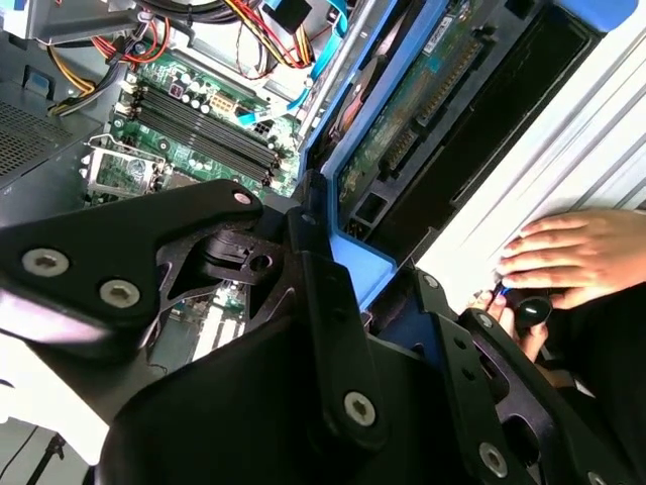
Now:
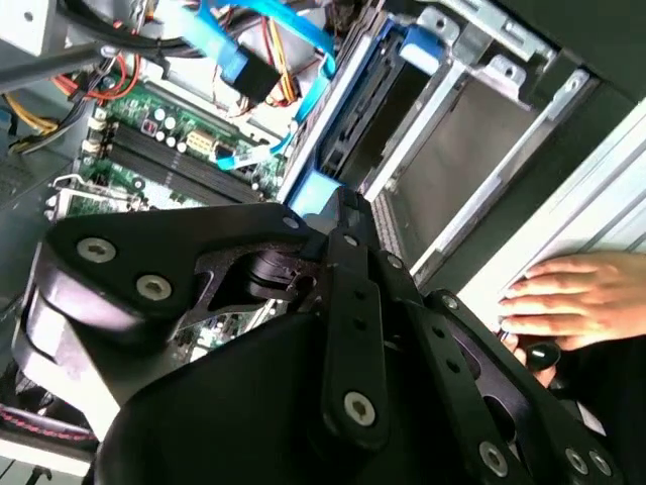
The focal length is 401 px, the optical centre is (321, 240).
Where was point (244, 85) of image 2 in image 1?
[282, 14]
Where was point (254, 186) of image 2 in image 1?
[270, 146]
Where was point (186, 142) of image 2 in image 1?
[209, 105]
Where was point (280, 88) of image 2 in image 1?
[297, 49]
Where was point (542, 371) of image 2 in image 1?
[533, 327]
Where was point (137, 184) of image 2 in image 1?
[163, 145]
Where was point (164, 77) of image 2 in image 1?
[189, 45]
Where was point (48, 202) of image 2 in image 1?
[83, 161]
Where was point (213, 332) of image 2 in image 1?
[228, 292]
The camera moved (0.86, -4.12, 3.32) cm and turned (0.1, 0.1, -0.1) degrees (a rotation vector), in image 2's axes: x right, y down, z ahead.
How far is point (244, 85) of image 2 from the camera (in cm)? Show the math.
Same point in image 1: (282, 14)
Lens distortion: small
Corrected for the turn = (282, 14) rotated by (-0.1, -0.1, 0.1) degrees = (282, 15)
Shift in y = 15 - 85 = -70 px
Pixels from centre = 15 - 240 = -225 px
Depth = (focal length · move down - pixels from centre · move ahead) / shift = (401 · (-4.12) - (-225) · 3.32) / (-70) = (-1652.12 - (-747)) / (-70) = -905.12 / (-70) = 12.9 cm
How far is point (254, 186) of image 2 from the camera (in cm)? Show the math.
Same point in image 1: (270, 146)
Lens distortion: small
Corrected for the turn = (270, 146) rotated by (-0.1, -0.1, 0.1) degrees = (269, 147)
Shift in y = 147 - 186 = -39 px
Pixels from centre = 147 - 240 = -93 px
Depth = (focal length · move down - pixels from centre · move ahead) / shift = (401 · (-4.12) - (-93) · 3.32) / (-39) = (-1652.12 - (-308.76)) / (-39) = -1343.36 / (-39) = 34.4 cm
